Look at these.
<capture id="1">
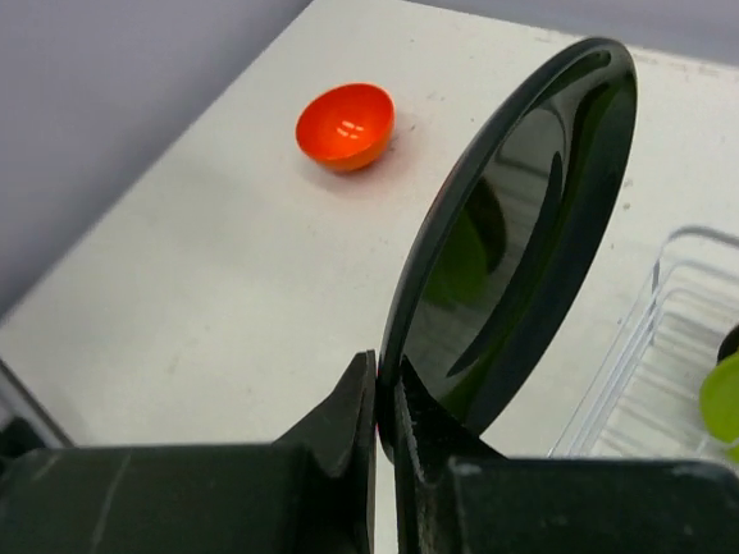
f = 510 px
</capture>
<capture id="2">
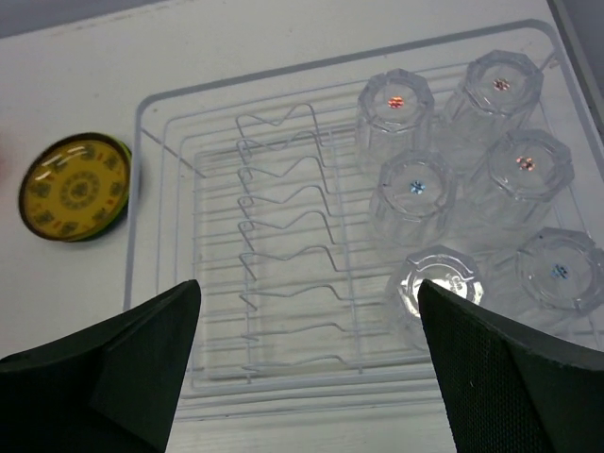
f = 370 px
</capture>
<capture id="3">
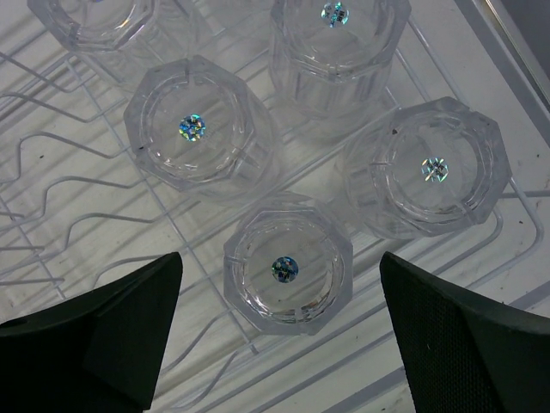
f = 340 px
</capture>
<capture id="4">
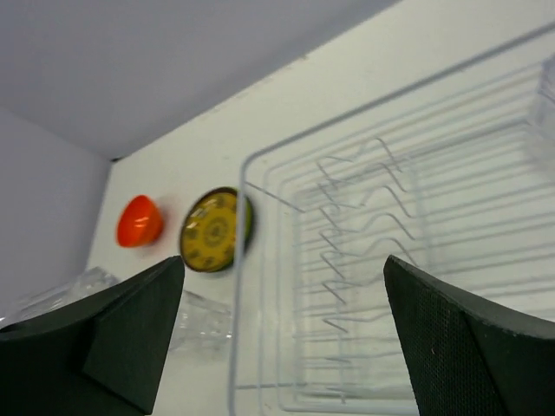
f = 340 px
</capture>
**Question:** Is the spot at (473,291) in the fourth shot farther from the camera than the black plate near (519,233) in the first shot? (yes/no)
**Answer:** Yes

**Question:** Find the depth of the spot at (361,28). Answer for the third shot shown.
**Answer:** About 161 mm

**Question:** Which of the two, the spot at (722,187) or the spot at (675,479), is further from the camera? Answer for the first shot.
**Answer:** The spot at (722,187)

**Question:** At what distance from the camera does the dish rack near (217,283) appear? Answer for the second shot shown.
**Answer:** About 422 mm

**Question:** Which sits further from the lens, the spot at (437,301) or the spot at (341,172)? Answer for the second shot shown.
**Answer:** The spot at (341,172)

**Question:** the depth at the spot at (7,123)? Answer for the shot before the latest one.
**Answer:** About 283 mm

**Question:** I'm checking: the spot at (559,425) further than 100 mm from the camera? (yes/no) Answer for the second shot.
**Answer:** No

